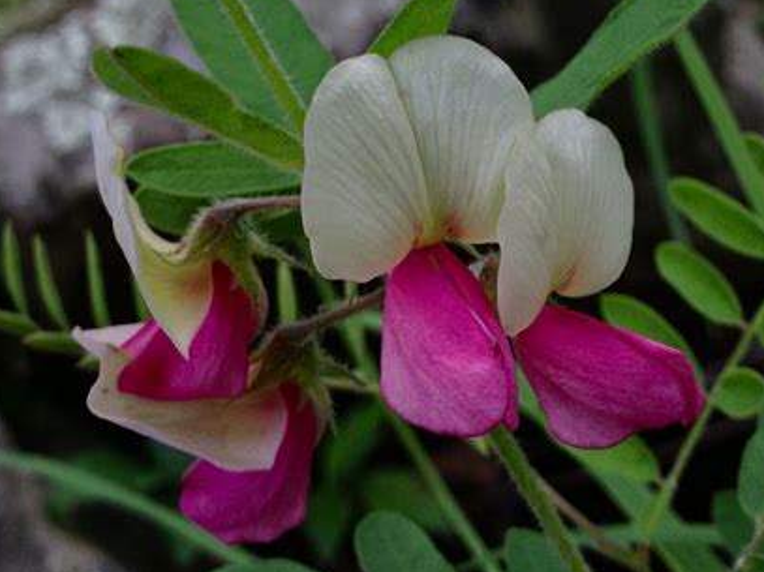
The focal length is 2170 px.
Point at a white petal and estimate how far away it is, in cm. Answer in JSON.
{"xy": [151, 252], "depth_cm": 14.8}
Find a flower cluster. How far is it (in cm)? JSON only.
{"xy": [436, 312], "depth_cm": 14.2}
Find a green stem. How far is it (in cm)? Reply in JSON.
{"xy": [702, 422], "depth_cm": 20.4}
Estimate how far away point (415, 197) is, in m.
0.14
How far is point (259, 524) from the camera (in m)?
0.16
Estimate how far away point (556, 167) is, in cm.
14.2
